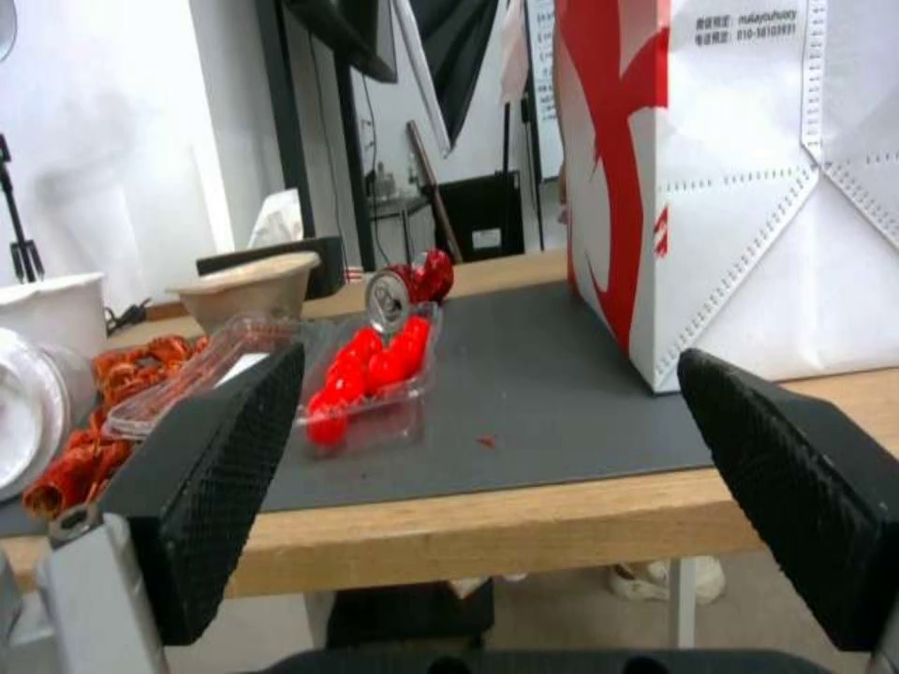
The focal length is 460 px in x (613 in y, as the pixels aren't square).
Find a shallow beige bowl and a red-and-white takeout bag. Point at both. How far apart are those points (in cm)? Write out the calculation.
Shallow beige bowl: pixel (270, 284), depth ≈ 53.1 cm
Red-and-white takeout bag: pixel (731, 124), depth ≈ 25.1 cm
Offset across the image ≈ 37.0 cm
Depth offset = 53.1 - 25.1 = 28.0 cm
Total distance = sqrt(offset across the image^2 + depth offset^2) = sqrt(37.0^2 + 28.0^2) = 46.4 cm
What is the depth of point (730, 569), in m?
1.23
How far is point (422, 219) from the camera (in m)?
2.43
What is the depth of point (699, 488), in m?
0.20
